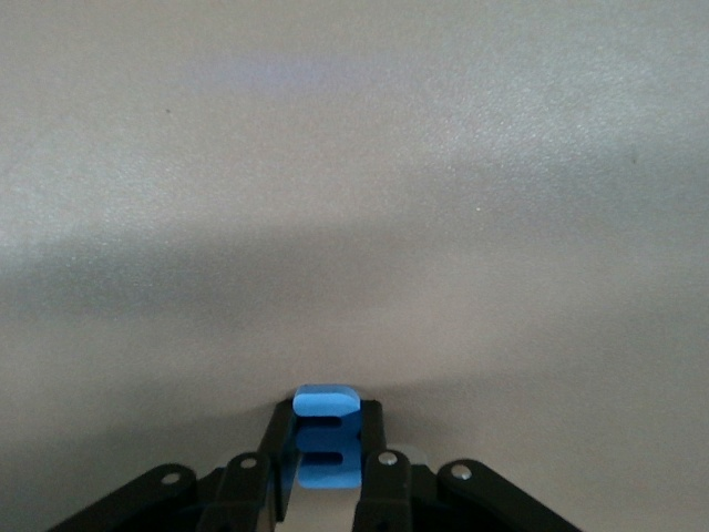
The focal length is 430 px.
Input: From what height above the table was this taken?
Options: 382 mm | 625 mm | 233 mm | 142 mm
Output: 142 mm
